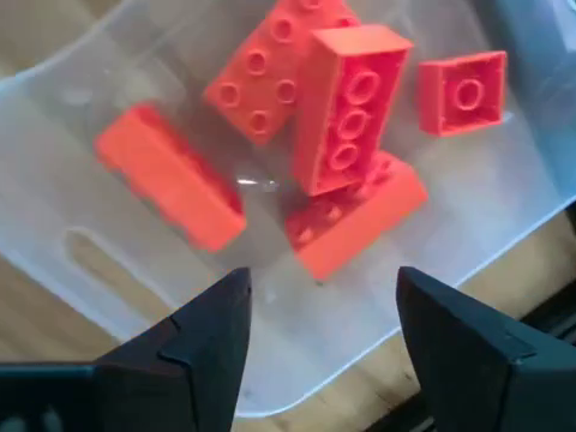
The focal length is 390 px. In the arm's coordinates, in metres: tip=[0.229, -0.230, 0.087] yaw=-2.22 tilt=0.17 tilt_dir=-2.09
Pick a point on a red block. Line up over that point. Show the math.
Red block: at (461, 82)
Spot straight below the gripper: (281, 191)
Offset right in the picture ≈ 0.076 m
Offset up in the picture ≈ 0.054 m
Picture right, in the arm's axes = (cos(yaw), sin(yaw)) = (cos(-2.22), sin(-2.22)) = (-0.605, -0.797)
Picture up, in the arm's axes = (-sin(yaw), cos(yaw)) = (0.797, -0.605)
Move = offset right × picture right + offset up × picture up = 0.076 × (-0.605, -0.797) + 0.054 × (0.797, -0.605) = (-0.003, -0.093) m
Target = tip + move = (0.229, -0.230) + (-0.003, -0.093) = (0.226, -0.323) m
Length of the move = √((-0.003)² + (-0.093)²) = 0.093 m
Already lined up (within 0.02 m)? 0.093 ≥ 0.02, so no
